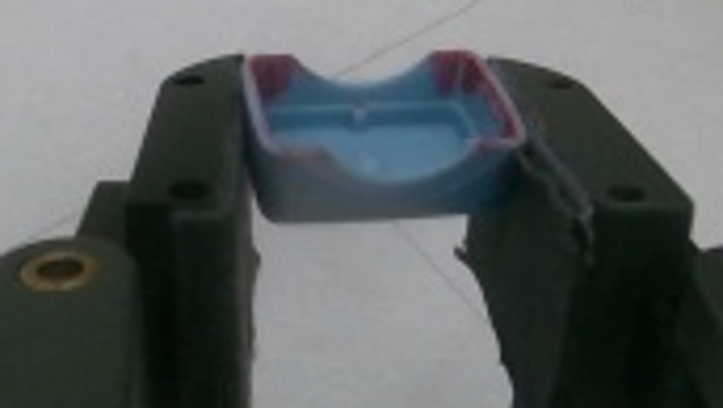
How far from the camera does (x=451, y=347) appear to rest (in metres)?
0.16

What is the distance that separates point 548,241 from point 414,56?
11.7 centimetres

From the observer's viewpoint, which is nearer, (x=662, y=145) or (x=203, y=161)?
(x=203, y=161)

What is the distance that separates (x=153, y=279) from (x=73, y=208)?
0.315 ft

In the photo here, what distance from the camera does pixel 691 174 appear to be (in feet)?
0.60

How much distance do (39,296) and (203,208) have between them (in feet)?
0.05

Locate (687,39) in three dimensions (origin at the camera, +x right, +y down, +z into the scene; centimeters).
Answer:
(7.0, -3.6, 20.4)

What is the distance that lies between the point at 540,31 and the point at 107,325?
154mm

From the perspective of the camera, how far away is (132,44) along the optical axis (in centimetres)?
19.4

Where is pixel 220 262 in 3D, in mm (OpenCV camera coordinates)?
(-12, 5, 78)

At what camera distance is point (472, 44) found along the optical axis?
0.655 ft

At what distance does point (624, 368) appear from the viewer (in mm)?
86

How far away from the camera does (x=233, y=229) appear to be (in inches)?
3.10

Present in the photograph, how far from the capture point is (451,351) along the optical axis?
157 millimetres

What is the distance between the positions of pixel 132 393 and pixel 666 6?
179mm

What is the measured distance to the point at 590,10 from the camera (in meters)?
0.21

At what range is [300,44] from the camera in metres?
0.20

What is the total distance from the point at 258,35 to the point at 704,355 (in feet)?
0.47

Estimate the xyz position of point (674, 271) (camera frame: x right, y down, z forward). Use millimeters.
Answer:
(27, 6, 81)
